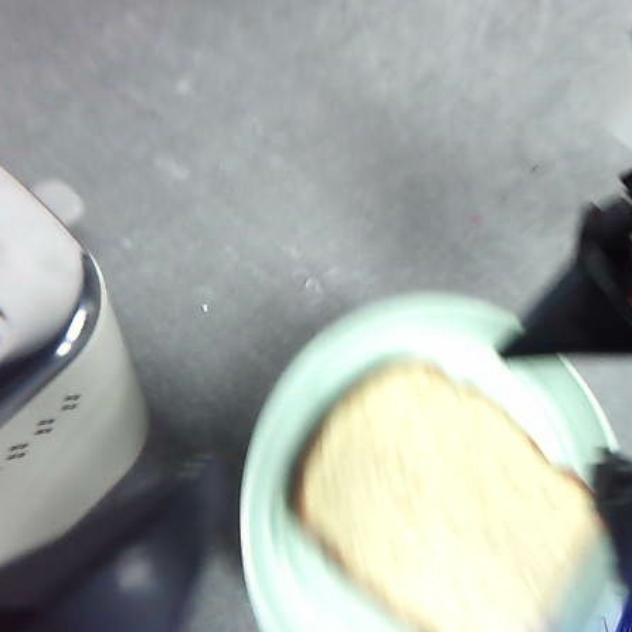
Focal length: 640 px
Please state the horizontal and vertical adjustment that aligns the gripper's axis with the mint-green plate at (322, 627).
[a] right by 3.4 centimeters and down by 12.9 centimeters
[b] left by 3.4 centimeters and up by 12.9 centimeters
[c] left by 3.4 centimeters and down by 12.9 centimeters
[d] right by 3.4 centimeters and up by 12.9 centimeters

[c] left by 3.4 centimeters and down by 12.9 centimeters

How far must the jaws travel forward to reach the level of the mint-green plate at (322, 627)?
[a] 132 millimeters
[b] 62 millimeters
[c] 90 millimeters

[c] 90 millimeters

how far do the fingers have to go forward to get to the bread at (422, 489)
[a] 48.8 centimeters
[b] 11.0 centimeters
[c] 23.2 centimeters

[b] 11.0 centimeters

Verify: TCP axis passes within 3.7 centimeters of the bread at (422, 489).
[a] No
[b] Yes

[a] No

